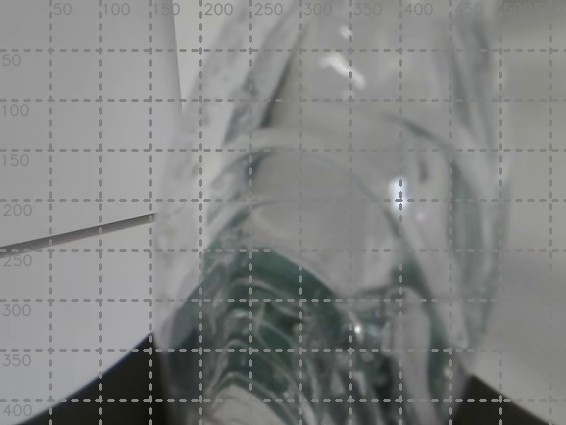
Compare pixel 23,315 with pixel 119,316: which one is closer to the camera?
pixel 23,315
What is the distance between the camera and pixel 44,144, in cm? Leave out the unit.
32.3
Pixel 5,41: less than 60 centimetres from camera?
Yep
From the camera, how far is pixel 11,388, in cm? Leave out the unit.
33.7
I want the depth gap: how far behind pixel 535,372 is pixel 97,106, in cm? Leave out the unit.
15.0
